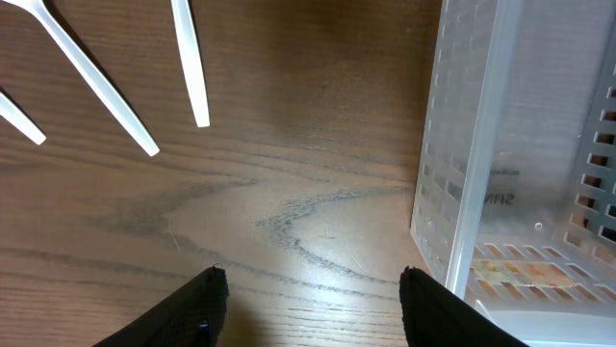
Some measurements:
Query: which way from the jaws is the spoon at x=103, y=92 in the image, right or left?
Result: Left.
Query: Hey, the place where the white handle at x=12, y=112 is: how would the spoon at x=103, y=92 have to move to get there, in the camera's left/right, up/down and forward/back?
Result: 0.059m left, 0.012m down, 0.002m forward.
